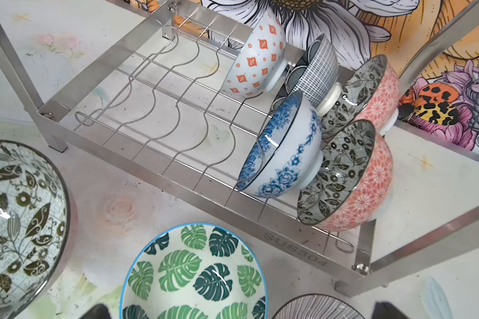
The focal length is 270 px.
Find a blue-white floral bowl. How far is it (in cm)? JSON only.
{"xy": [285, 158], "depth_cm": 23.1}
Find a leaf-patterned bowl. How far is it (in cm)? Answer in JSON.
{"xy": [195, 293], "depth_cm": 26.7}
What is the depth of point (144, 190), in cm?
32.4
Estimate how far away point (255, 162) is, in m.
0.333
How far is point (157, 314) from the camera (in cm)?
24.8
